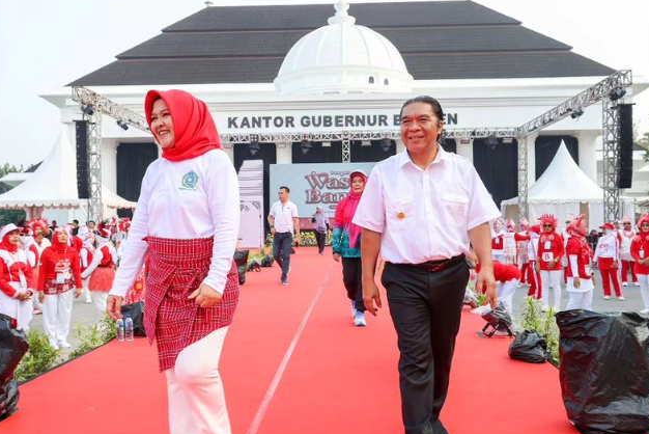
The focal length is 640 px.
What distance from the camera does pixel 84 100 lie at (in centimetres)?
1995

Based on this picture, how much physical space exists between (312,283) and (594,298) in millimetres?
5984

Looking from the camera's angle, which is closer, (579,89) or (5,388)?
(5,388)

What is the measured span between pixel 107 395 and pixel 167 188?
2.43m

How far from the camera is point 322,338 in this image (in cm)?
674

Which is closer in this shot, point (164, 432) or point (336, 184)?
point (164, 432)

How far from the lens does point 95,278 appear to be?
9529mm

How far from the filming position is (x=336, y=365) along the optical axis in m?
5.54

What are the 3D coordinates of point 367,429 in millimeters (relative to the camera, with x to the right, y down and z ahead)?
(258, 1283, 3894)

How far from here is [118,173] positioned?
120ft

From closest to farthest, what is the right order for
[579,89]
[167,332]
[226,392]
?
[167,332], [226,392], [579,89]

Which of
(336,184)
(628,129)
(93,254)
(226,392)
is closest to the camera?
(226,392)

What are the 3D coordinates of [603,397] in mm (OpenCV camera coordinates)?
(1585, 1022, 3739)

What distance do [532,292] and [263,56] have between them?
108ft

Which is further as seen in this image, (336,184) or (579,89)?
(579,89)

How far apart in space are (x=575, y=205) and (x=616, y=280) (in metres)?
15.8

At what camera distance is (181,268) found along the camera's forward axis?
9.69ft

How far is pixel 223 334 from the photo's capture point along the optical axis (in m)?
2.95

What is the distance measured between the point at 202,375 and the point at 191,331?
0.66 feet

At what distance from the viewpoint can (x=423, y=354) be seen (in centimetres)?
316

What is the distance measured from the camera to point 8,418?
4.08 meters

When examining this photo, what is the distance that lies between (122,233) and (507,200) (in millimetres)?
19673

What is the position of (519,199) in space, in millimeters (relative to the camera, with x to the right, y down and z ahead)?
(8410, -746, 28015)
